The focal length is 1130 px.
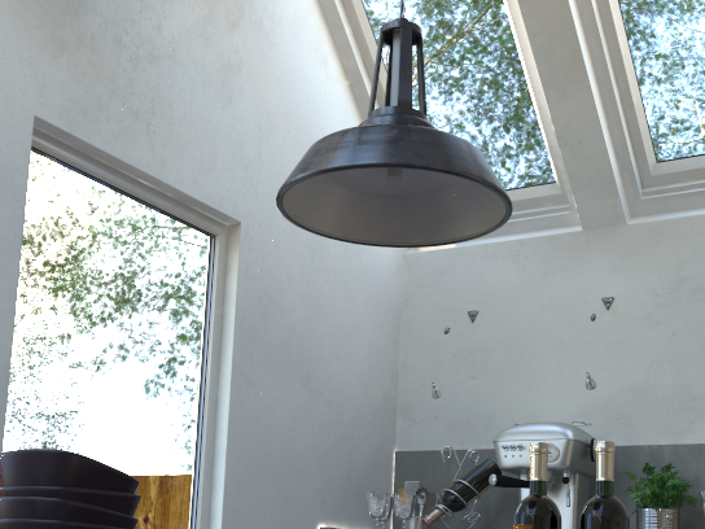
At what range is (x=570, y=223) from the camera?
4.78 metres

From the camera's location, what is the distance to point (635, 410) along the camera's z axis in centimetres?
435

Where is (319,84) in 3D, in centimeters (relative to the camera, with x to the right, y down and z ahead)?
(-13, -70, 465)

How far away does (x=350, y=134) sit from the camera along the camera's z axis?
1988mm

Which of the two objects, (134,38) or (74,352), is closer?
(74,352)

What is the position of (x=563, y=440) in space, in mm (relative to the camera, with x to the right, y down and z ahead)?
(749, 628, 4048)

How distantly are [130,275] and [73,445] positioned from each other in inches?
24.0

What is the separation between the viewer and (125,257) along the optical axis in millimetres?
3643

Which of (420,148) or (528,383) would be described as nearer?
(420,148)

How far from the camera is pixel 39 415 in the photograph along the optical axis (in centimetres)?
323

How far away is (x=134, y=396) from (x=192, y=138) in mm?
911

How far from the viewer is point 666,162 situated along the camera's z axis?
457cm

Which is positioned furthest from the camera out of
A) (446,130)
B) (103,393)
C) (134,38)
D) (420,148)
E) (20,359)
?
(446,130)

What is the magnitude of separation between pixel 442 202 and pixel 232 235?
192cm

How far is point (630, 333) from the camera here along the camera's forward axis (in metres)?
4.45

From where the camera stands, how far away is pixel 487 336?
15.6 ft

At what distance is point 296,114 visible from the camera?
4.48 metres

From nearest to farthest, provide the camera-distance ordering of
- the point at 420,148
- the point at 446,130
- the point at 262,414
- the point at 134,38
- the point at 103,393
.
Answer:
the point at 420,148, the point at 103,393, the point at 134,38, the point at 262,414, the point at 446,130

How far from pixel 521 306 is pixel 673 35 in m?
1.16

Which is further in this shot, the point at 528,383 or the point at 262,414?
the point at 528,383

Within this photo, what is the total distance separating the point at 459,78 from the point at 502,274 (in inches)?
31.8

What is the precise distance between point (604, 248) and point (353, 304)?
3.36 feet

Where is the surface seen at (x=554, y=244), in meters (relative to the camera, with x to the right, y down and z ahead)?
(0.82, -0.07, 4.73)
